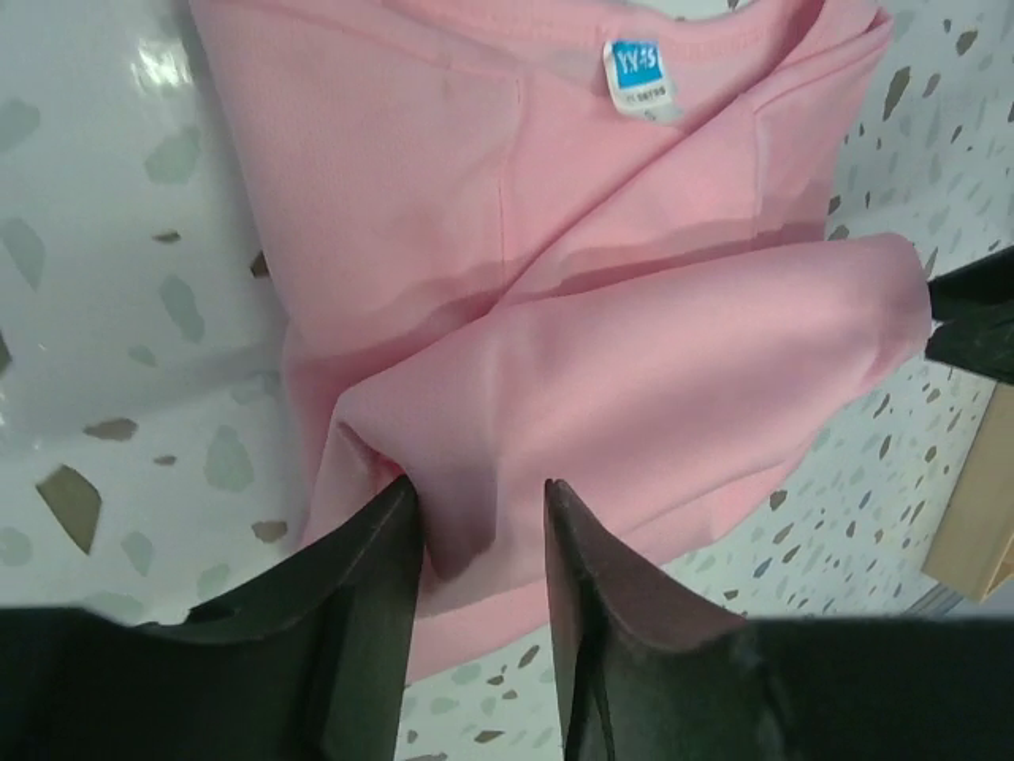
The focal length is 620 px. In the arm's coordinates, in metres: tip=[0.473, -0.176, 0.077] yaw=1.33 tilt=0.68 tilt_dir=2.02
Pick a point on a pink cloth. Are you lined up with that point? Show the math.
Pink cloth: at (536, 286)
Spot straight below the gripper: (474, 479)
Gap right in the image: about 0.053 m
Gap up in the image: about 0.029 m
Image right, in the arm's axes = (cos(yaw), sin(yaw)) = (cos(1.33), sin(1.33)) = (0.238, 0.971)
Image up, in the arm's axes = (-sin(yaw), cos(yaw)) = (-0.971, 0.238)
Move = gap right * image right + gap up * image up = 0.053 * (0.238, 0.971) + 0.029 * (-0.971, 0.238) = (-0.016, 0.058) m
New position = tip + move = (0.473, -0.176) + (-0.016, 0.058) = (0.457, -0.118) m
Length of the move = sqrt((-0.016)^2 + 0.058^2) = 0.060 m
Lined up (within 0.02 m)? 0.060 >= 0.02, so no
